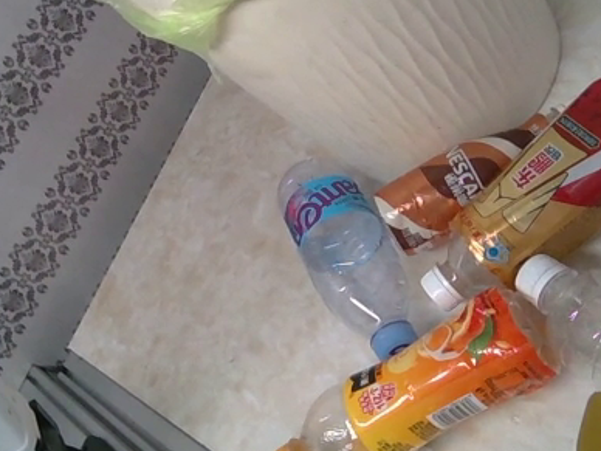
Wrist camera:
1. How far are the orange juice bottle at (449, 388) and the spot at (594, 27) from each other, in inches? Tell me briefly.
approx 12.5 inches
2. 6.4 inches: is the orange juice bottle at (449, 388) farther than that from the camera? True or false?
true
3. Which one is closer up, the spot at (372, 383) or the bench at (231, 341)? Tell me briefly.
Pretty sure it's the spot at (372, 383).
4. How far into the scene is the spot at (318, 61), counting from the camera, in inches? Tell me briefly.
It's roughly 15.3 inches from the lens.
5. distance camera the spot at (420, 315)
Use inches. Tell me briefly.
It's about 17.6 inches away.
